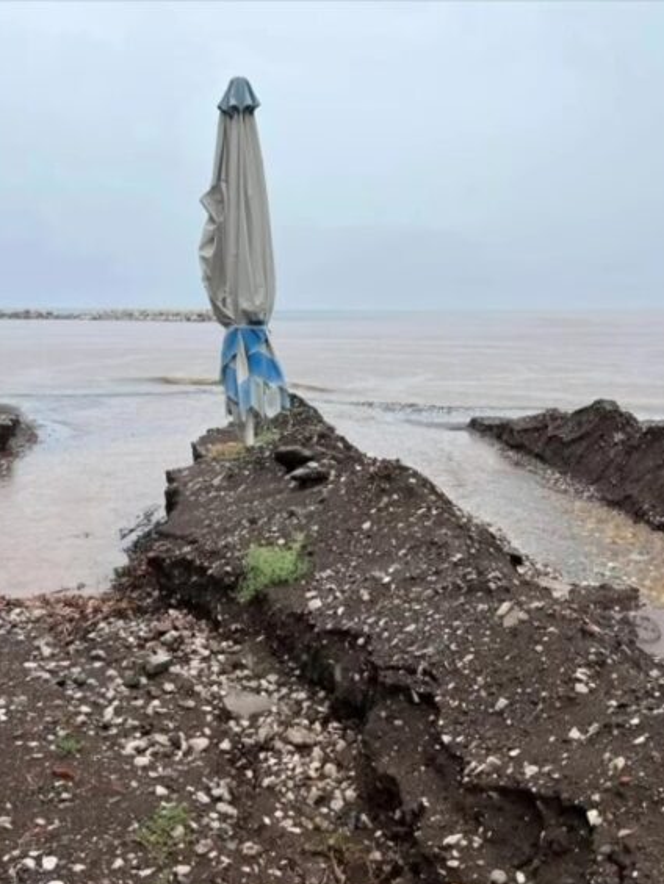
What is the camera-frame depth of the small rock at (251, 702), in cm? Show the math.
Edge pixels: (222, 699), (271, 710)
Physical size across the view ≈ 32.6 cm
Apparent size = √((271 − 222)² + (710 − 699)²) = 50 px
Focal length ≈ 800 px
Depth = focal length × physical size / apparent size = 800 × 32.6 / 50 = 521.6 cm
